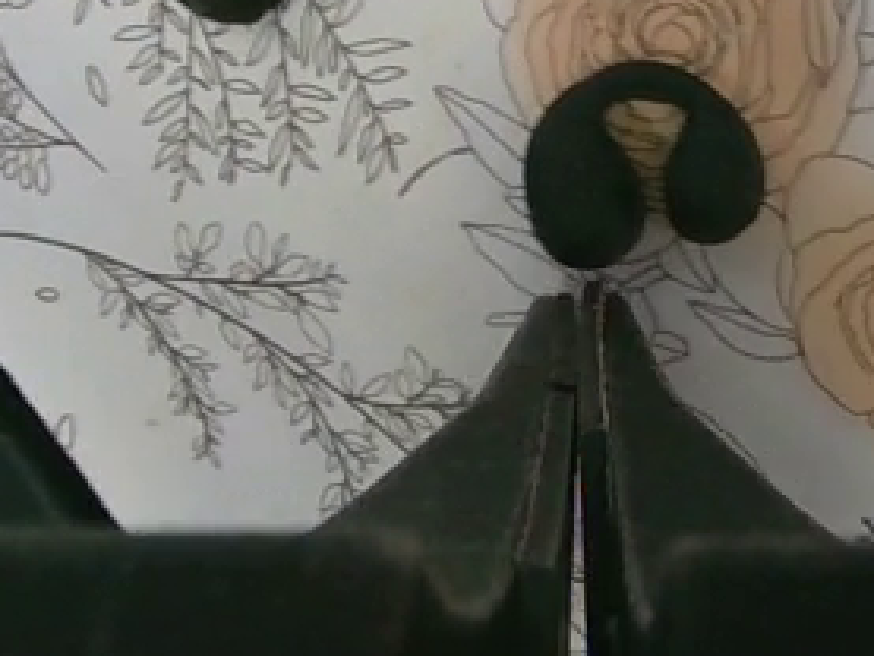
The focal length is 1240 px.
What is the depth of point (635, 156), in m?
0.145
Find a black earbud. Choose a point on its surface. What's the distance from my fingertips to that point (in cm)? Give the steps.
Where the fingertips would meet: at (582, 328), depth ≈ 14.9 cm
Black earbud: at (582, 184), depth ≈ 14.1 cm
Ahead = object depth - fingertip depth = 14.1 - 14.9 = -0.8 cm
Right of the fingertips ≈ 0.0 cm
Down from the fingertips ≈ -1.7 cm
Distance = √(ahead² + right² + down²) = √((-0.8)² + 0.0² + (-1.7)²) = 1.9 cm
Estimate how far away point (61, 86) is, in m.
0.175
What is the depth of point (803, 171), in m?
0.141
